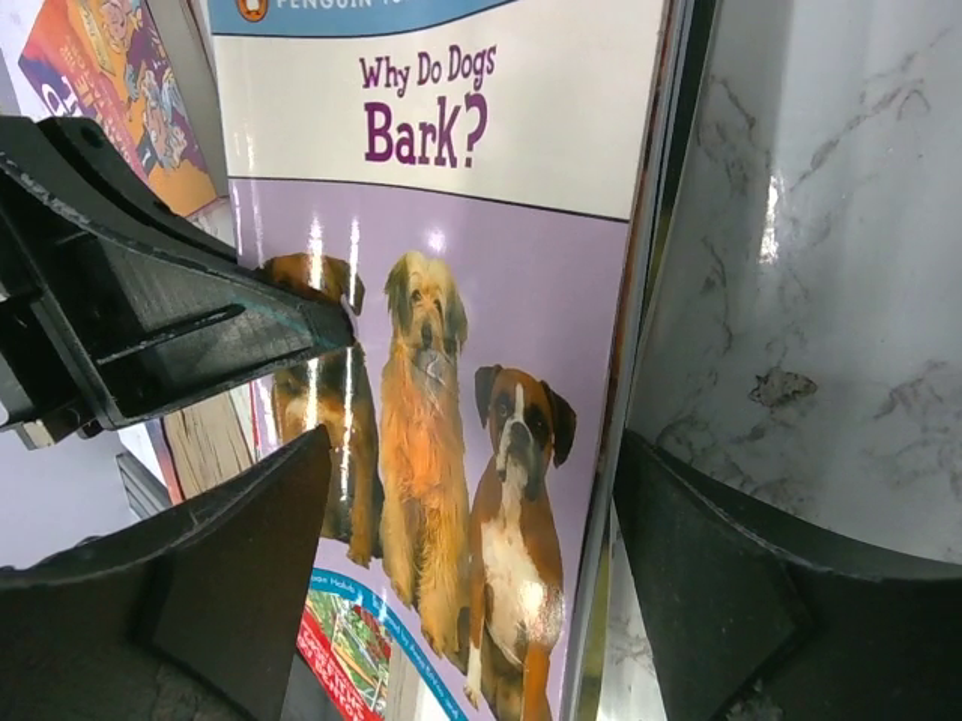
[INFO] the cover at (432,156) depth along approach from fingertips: 2.3 inches.
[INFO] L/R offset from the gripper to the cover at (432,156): 0.4 inches left.
